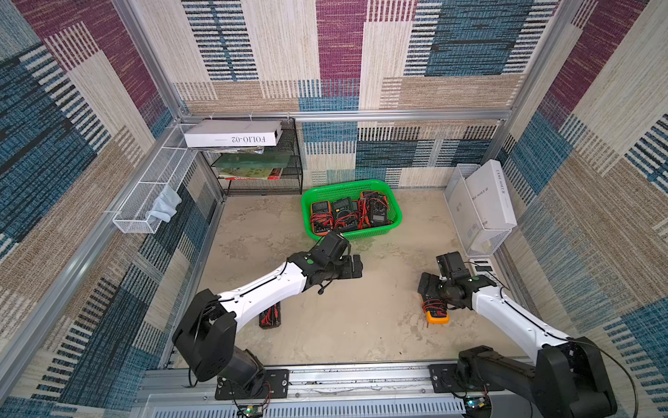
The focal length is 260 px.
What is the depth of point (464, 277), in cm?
68.9
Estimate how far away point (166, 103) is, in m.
0.89
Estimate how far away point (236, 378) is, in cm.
58.6
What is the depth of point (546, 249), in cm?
84.5
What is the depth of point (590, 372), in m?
0.41
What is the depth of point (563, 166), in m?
0.77
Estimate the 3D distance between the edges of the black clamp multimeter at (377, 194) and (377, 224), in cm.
11.5
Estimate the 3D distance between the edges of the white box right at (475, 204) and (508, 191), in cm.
11.3
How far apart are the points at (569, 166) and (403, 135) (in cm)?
53.4
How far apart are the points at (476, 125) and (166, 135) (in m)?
1.12
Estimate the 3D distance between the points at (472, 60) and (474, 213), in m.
0.49
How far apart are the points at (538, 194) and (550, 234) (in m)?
0.14
